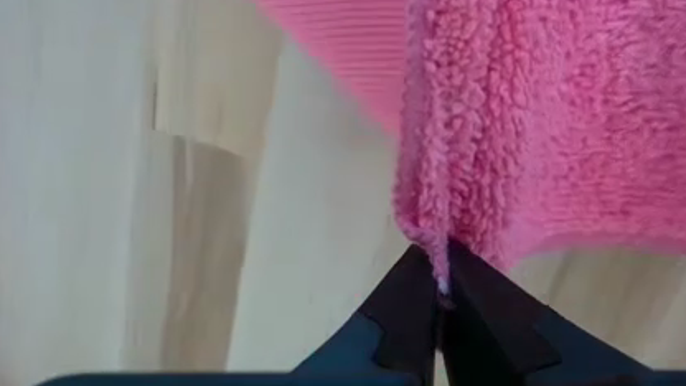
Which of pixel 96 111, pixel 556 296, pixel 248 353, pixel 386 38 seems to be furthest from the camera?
pixel 248 353

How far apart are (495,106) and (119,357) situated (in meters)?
0.19

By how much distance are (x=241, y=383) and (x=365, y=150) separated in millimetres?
130

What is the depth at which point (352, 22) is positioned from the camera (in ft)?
0.47

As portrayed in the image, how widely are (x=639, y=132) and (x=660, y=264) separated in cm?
4.7

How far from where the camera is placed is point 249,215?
0.600 ft

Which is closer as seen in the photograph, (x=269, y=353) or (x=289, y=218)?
(x=289, y=218)

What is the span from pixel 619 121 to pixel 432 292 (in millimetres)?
76

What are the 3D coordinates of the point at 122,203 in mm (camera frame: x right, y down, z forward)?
(-78, 4, 197)

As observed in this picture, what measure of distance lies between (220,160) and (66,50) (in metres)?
0.06

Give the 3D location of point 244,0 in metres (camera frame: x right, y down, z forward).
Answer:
(-0.028, -0.056, 0.156)

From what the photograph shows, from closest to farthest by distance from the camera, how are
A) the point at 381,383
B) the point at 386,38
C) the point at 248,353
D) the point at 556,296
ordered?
the point at 381,383 → the point at 386,38 → the point at 556,296 → the point at 248,353

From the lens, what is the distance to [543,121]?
122 mm

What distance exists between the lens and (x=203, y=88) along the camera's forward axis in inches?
6.71

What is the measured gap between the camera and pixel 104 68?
0.18m

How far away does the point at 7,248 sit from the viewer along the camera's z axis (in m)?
0.22

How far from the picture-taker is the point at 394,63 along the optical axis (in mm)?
143

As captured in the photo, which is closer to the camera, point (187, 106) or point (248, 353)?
point (187, 106)

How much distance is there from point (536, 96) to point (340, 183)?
2.74 inches

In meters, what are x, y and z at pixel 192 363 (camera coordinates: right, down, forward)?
(-0.059, 0.067, 0.216)

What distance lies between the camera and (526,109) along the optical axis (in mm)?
120

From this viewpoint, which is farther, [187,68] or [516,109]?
[187,68]

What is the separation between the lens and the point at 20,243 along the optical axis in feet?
0.72
